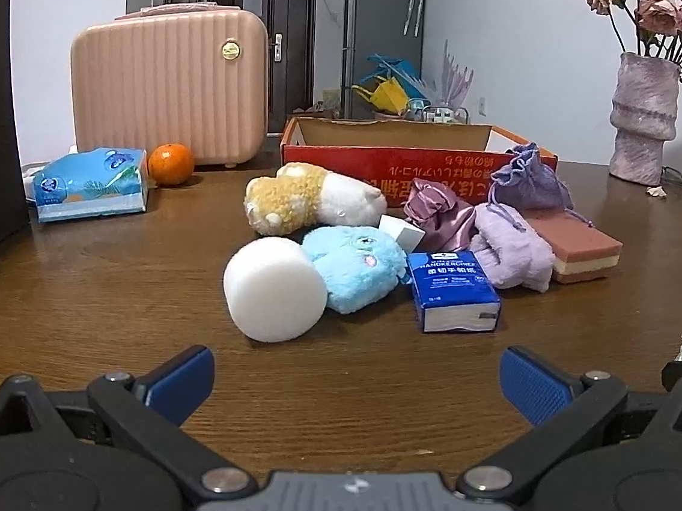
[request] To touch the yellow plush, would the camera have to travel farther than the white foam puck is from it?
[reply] yes
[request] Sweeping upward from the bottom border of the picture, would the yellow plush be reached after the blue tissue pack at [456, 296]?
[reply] yes
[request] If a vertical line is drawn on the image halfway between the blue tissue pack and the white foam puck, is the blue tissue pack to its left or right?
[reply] right
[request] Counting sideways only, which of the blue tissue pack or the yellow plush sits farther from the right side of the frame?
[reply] the yellow plush
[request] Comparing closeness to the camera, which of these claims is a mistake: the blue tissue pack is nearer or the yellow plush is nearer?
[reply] the yellow plush is nearer
